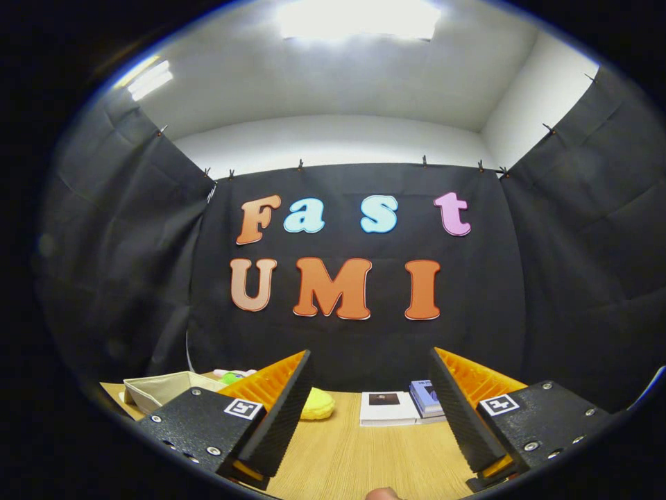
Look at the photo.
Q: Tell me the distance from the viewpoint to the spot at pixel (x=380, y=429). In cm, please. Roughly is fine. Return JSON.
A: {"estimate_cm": 42}
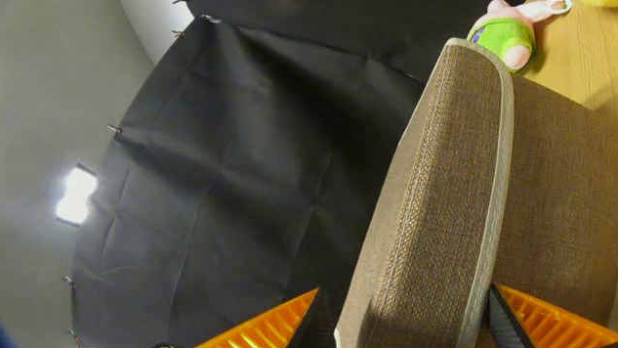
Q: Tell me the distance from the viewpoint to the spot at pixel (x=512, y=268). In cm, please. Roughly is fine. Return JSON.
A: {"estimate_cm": 13}
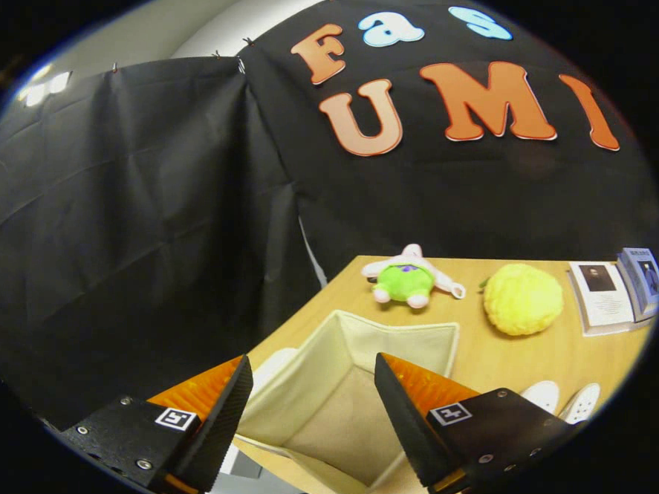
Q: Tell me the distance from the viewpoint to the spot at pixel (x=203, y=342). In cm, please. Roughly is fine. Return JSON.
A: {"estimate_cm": 75}
